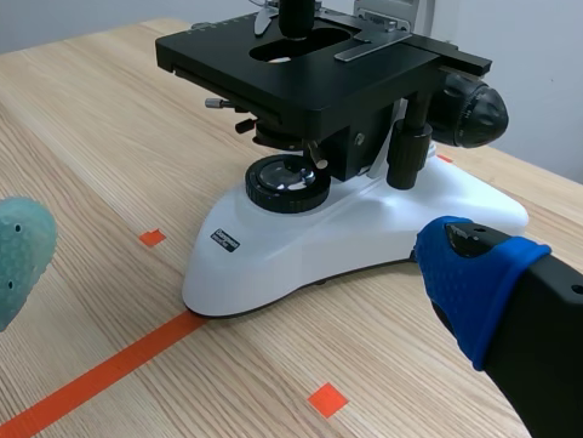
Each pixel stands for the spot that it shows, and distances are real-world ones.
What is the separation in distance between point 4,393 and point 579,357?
346 millimetres

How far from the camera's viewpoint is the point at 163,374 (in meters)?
0.325

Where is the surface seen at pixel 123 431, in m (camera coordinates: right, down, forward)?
(-0.106, 0.134, 0.291)

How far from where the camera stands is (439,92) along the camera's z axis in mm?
354

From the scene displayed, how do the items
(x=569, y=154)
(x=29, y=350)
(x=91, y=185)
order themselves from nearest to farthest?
1. (x=29, y=350)
2. (x=91, y=185)
3. (x=569, y=154)

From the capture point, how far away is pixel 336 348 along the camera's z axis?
349mm

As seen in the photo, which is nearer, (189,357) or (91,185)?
(189,357)

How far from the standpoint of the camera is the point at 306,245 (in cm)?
34.8

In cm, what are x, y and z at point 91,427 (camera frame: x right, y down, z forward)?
(-12.7, 13.2, 29.2)

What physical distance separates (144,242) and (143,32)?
59.8 cm

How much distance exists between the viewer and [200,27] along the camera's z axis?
32.5cm

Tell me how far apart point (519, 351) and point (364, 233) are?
0.938ft

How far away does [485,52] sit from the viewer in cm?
126.5

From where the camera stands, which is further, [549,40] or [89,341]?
[549,40]

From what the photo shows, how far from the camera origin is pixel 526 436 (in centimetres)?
30.4

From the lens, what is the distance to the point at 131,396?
0.310m

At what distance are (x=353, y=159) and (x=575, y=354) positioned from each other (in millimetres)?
269

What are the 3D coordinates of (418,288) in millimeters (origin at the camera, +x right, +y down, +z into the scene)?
(106, 58, 400)

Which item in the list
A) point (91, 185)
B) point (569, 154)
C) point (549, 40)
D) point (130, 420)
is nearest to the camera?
point (130, 420)

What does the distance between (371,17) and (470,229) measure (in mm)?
295

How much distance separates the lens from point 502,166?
566 millimetres

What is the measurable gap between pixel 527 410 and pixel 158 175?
47.4cm

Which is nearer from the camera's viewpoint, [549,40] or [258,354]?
[258,354]
